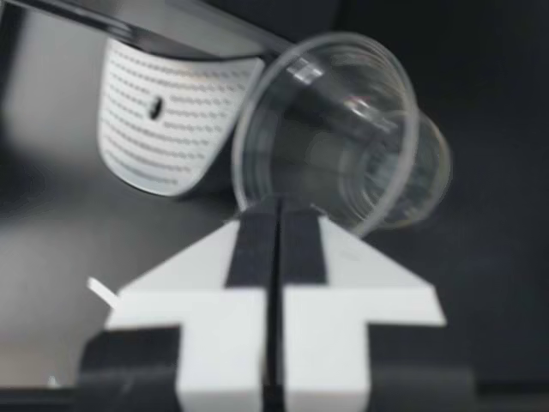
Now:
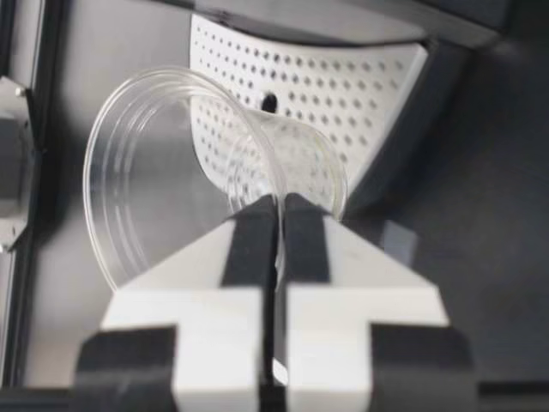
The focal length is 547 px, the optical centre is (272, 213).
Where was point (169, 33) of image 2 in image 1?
[97, 59]
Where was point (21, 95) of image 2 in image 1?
out of view
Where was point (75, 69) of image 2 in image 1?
[18, 91]
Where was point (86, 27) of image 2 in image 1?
[31, 56]
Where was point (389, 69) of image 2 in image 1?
[238, 76]
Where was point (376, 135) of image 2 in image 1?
[228, 124]
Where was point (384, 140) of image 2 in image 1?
[234, 128]
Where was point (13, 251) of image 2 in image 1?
out of view
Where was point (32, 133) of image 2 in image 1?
out of view
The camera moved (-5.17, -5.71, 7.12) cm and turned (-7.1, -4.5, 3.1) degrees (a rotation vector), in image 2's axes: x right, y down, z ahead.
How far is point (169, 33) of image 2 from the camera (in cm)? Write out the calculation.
Match in image 1: (97, 59)
Lens distortion: small
Without the rotation = (97, 59) rotated by (7.1, 4.5, -3.1) degrees = (127, -4)
Parallax in x = 127 - 169 = -42 px
Pixels from centre = 127 - 272 = -145 px
Depth = (focal length × move right - pixels from centre × move ahead) / parallax = (547 × (-5.17) - (-145) × 7.12) / (-42) = (-2827.99 - (-1032.4)) / (-42) = -1795.59 / (-42) = 42.8 cm
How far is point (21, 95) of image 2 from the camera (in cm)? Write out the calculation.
Match in image 1: out of view, so can't triangulate
Depth ≈ 60.2 cm
